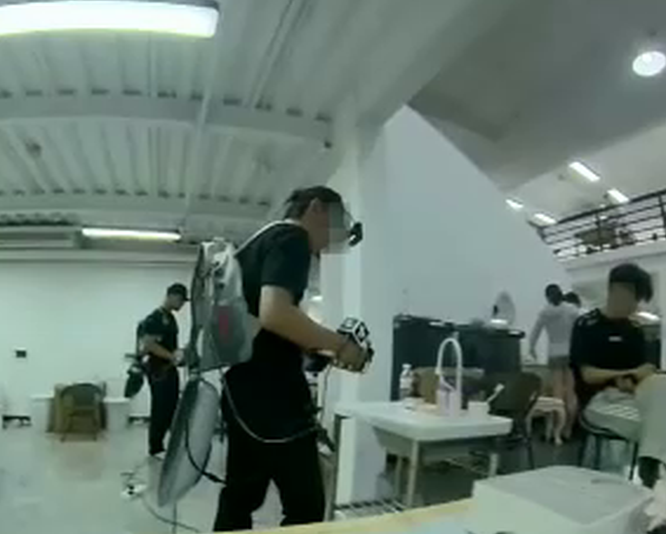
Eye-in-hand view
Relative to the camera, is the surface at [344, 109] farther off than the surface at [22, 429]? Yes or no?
no
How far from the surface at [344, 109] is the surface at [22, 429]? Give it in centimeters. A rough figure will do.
510 centimetres
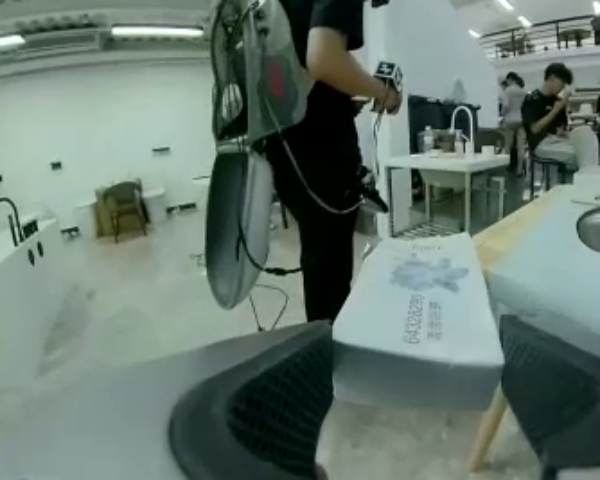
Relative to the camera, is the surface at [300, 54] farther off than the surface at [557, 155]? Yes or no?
no
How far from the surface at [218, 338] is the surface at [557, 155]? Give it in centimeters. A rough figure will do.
255 centimetres
